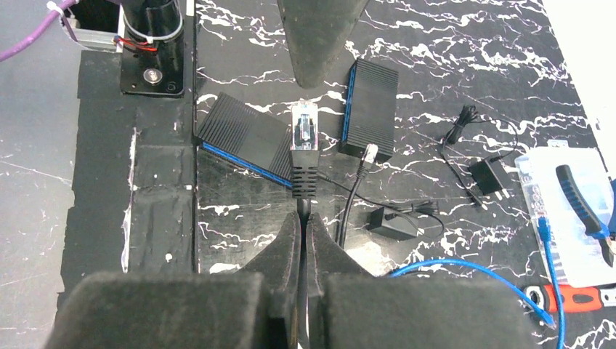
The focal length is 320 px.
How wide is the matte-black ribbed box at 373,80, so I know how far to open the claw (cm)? 7 centimeters
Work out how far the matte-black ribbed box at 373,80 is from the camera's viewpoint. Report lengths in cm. 44 centimeters or so.
